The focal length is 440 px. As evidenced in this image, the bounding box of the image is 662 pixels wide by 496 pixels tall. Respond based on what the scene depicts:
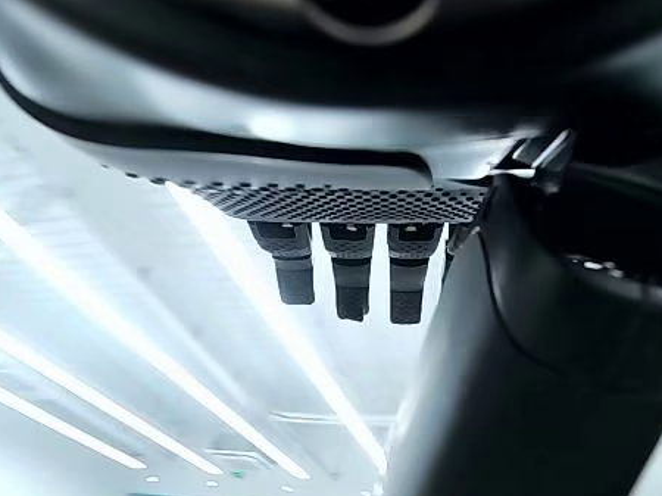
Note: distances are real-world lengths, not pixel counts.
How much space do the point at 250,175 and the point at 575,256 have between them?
54 millimetres

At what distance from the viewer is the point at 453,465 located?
0.064m

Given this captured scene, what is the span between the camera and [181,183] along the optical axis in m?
0.084

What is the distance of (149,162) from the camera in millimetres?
77

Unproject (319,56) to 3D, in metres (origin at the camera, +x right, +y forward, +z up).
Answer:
(-0.001, 0.057, 0.022)

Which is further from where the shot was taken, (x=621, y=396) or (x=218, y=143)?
(x=218, y=143)

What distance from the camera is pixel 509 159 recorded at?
0.204 feet

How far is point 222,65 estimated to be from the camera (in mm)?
61

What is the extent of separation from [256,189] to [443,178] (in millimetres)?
35

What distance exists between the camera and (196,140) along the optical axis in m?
0.072

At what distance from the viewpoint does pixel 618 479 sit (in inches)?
2.18

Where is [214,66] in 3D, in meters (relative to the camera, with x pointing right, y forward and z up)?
(-0.014, 0.062, 0.022)

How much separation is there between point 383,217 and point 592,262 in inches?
1.82

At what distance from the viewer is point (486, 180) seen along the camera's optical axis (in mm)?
72

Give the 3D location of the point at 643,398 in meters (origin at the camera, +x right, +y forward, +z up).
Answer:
(0.040, 0.051, -0.019)

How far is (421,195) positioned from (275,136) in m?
0.028

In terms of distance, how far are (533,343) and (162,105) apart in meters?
0.060

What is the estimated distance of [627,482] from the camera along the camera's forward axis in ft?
0.182
